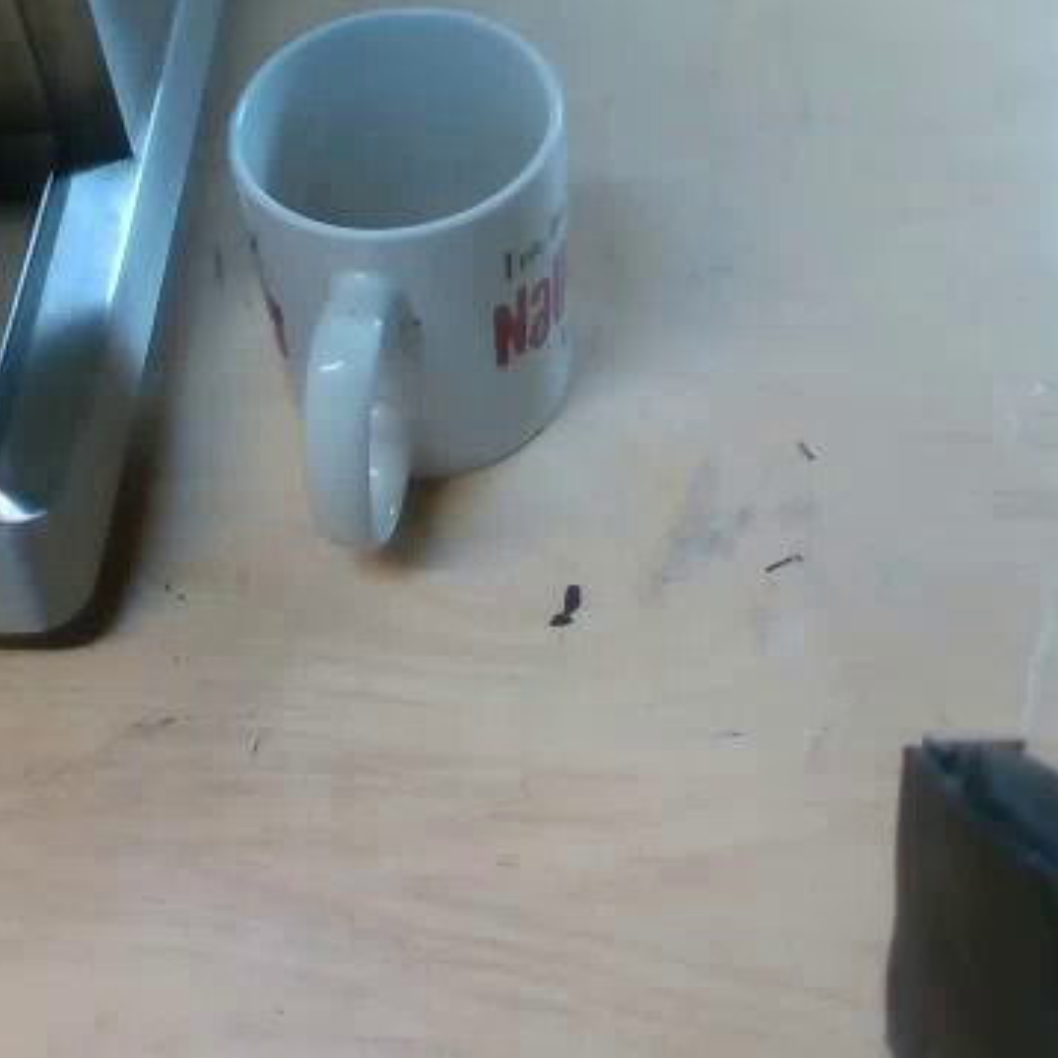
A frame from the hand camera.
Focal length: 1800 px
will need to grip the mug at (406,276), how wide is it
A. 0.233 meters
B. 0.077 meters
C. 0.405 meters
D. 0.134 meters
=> B
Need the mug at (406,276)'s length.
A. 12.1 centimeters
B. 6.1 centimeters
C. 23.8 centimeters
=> A
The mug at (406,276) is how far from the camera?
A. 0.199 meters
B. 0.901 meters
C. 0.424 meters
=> C
